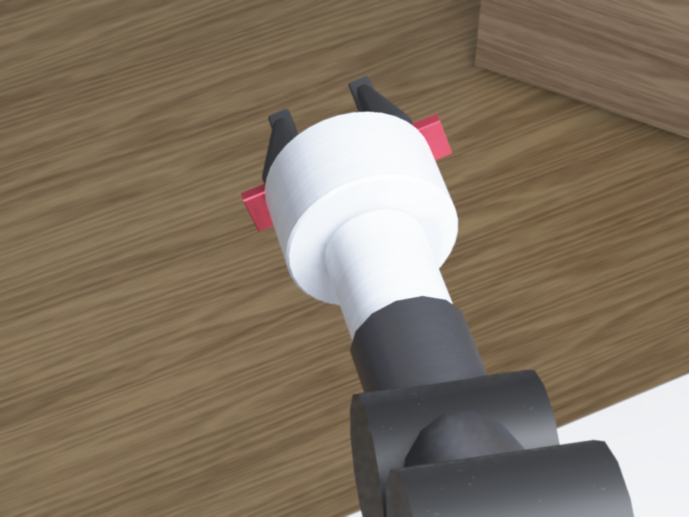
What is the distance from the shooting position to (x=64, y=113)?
269.6 centimetres

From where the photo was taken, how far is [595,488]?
2.352 feet

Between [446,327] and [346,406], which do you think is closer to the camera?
[446,327]

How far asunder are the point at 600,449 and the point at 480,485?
0.045 m

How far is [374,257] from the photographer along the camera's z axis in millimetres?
925

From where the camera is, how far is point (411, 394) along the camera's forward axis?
0.857 metres

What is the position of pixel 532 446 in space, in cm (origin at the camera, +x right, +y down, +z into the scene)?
(7.3, 7.3, 84.4)

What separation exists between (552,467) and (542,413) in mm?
126

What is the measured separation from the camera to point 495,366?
2.448 metres

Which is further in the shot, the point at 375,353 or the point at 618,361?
the point at 618,361

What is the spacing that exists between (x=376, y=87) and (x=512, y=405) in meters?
1.910

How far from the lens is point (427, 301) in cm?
90.2

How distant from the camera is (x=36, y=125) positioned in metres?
2.681

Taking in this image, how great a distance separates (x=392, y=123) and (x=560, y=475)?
285mm

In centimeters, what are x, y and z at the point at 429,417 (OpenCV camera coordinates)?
(3.3, 6.2, 84.6)

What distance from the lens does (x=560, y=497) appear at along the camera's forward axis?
714mm

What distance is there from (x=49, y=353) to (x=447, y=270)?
1.542 ft

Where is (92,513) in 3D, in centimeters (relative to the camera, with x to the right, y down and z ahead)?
(-26.6, 26.9, 230.1)

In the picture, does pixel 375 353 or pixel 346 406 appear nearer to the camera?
pixel 375 353

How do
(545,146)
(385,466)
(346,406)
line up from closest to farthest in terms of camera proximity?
1. (385,466)
2. (346,406)
3. (545,146)

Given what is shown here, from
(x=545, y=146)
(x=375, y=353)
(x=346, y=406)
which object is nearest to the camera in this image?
(x=375, y=353)

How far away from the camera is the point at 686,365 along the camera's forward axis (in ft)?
8.060

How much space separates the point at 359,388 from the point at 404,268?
1.510 meters
